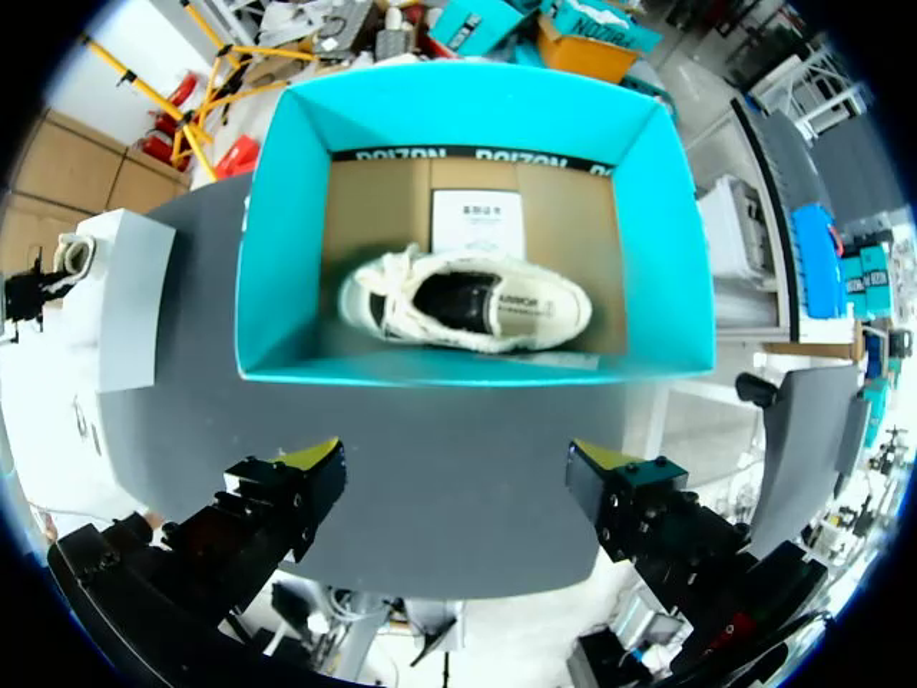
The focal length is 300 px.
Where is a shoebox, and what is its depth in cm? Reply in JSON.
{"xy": [351, 172], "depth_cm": 33.7}
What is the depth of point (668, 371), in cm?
20.6
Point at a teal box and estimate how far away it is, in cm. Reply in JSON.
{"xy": [351, 111], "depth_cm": 24.4}
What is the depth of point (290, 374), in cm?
19.6
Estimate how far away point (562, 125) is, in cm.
26.5
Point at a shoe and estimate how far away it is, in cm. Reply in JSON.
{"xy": [482, 301], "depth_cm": 26.1}
